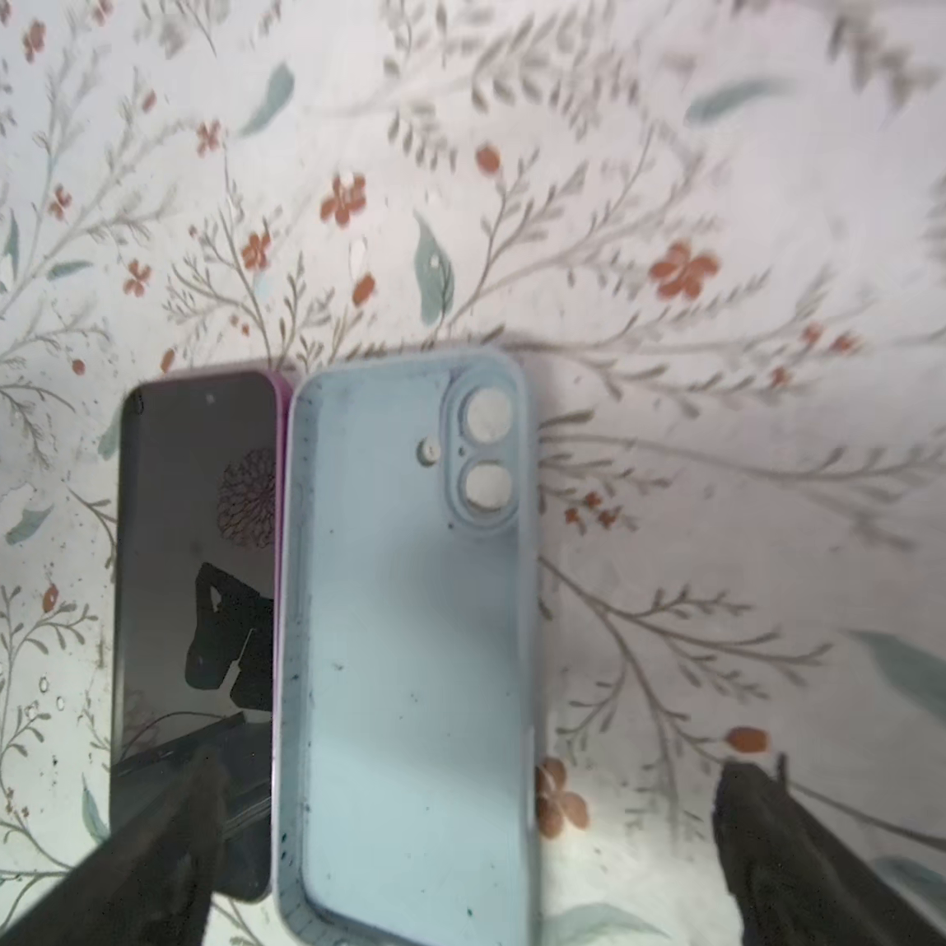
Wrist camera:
Operator: Toward which side of the frame must the phone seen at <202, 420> be moved to get to the pale blue silicone case seen at <406, 681>? Say left or right.
Robot: right
Operator: Assuming the phone stays put, should the pale blue silicone case seen at <406, 681> be carried down or up in the picture to reach it?
Robot: up
Operator: Would a 7 cm advance along the gripper axis move the fingertips beyond the level of the phone?
Robot: no
